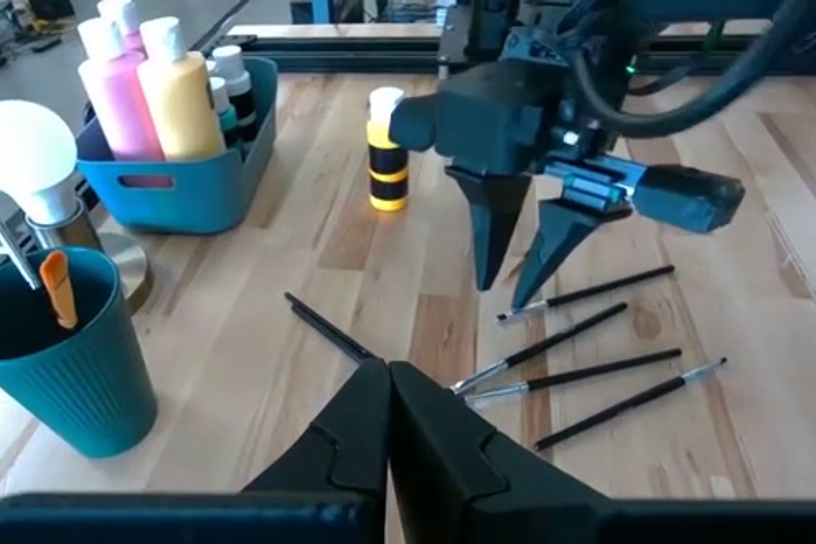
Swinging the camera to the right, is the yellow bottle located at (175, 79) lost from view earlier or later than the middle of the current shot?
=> Earlier
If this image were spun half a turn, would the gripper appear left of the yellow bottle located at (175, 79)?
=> Yes
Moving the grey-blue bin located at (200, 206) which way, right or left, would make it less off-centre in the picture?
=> Right
